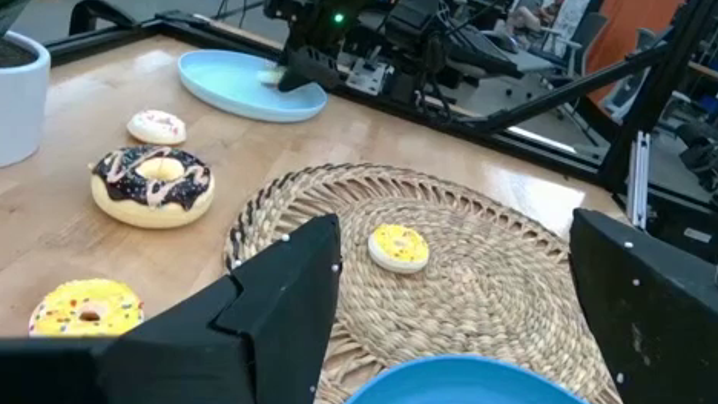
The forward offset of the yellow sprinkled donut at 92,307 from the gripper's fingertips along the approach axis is 114 millimeters.
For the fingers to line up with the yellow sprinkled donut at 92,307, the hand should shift 174 millimeters left.
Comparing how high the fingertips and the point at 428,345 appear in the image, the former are higher.
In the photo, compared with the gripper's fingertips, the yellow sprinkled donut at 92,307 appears lower.
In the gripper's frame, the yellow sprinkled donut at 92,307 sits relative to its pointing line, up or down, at 115 millimeters down.
